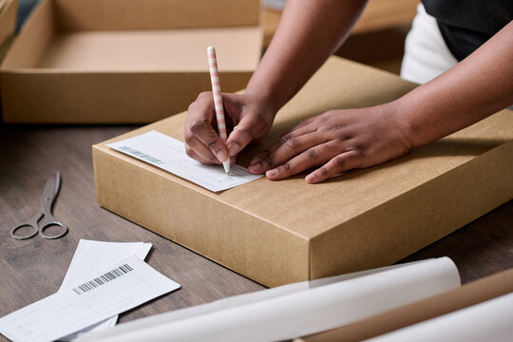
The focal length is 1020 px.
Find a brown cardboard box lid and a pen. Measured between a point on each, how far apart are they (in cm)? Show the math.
Brown cardboard box lid: pixel (353, 182), depth ≈ 120.0 cm
Pen: pixel (218, 101), depth ≈ 126.0 cm
Difference across the image ≈ 19.0 cm
Depth difference = 126.0 - 120.0 = 6.0 cm
Total distance = √(difference across the image² + depth difference²) = √(19.0² + 6.0²) = 19.9 cm
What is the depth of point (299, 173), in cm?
123.6
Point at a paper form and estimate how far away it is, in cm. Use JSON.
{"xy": [180, 161], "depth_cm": 126.6}
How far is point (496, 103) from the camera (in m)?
1.230
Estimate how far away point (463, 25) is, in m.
1.455
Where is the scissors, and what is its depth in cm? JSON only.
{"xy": [44, 214], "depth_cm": 131.2}
